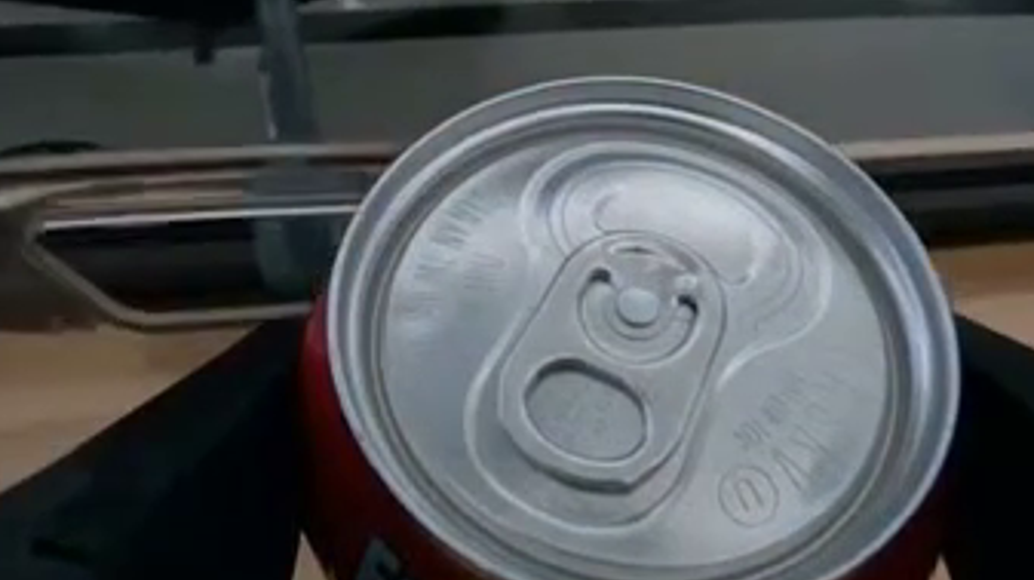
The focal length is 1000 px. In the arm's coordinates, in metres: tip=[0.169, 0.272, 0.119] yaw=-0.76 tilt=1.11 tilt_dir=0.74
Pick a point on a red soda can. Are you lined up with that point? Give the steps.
Red soda can: pixel (627, 354)
Spot straight below the gripper: (586, 367)
Offset right in the image ~ -0.001 m
Offset up in the image ~ -0.013 m
Image right, in the arm's axes = (cos(yaw), sin(yaw)) = (cos(-0.76), sin(-0.76)) = (0.725, -0.689)
Image up, in the arm's axes = (-sin(yaw), cos(yaw)) = (0.689, 0.725)
Move = offset right * image right + offset up * image up = -0.001 * (0.725, -0.689) + (-0.013) * (0.689, 0.725) = (-0.010, -0.009) m
New position = tip + move = (0.169, 0.272) + (-0.010, -0.009) = (0.159, 0.263) m
Distance to move = sqrt((-0.010)**2 + (-0.009)**2) = 0.013 m
Lined up (within 0.02 m)? 0.013 < 0.02, so yes
